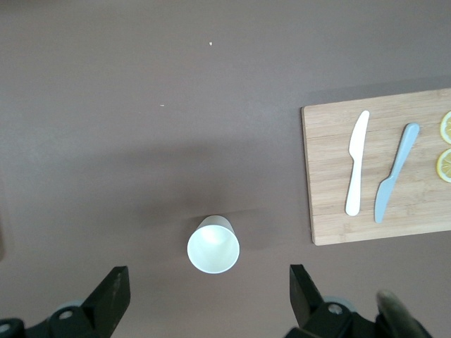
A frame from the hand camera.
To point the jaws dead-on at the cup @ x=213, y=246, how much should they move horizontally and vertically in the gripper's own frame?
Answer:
The alignment correction needed for the cup @ x=213, y=246 in the gripper's frame is 9 millimetres to the left and 107 millimetres down.
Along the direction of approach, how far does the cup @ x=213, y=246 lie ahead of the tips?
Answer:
The cup @ x=213, y=246 lies ahead of the gripper tips, along the gripper axis, by 299 millimetres.
